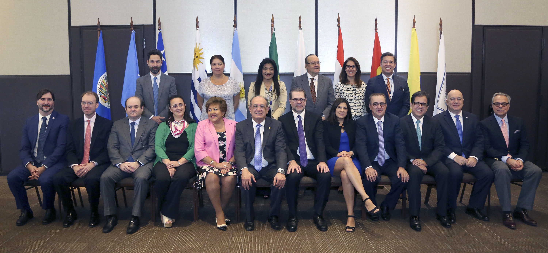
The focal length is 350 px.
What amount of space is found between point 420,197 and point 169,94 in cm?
312

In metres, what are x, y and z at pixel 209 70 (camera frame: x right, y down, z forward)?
(-0.99, -0.85, 5.40)

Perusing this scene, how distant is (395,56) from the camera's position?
18.3 feet

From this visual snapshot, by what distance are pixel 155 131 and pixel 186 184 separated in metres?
0.70

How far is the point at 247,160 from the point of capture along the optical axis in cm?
347

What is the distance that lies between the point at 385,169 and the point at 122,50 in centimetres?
422

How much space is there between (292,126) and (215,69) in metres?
1.30

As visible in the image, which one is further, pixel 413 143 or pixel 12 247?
pixel 413 143

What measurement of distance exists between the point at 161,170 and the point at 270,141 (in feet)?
3.58

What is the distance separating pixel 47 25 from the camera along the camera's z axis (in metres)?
5.44

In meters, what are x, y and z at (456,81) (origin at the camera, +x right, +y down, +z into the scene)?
(2.92, -0.72, 5.65)

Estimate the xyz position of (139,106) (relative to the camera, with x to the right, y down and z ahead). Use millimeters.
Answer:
(-1393, -205, 3650)

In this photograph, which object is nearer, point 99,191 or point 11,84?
point 99,191

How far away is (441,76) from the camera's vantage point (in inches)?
211

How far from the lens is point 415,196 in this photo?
3.37 meters

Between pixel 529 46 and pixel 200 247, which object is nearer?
pixel 200 247

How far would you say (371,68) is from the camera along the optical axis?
5320mm

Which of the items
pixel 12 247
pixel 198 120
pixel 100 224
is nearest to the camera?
pixel 12 247

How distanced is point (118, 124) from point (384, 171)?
2786 millimetres

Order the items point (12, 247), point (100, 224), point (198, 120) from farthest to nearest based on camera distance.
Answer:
point (198, 120)
point (100, 224)
point (12, 247)

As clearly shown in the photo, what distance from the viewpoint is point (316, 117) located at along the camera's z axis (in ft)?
12.0

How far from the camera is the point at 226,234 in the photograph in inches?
125

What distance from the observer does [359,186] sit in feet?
10.8
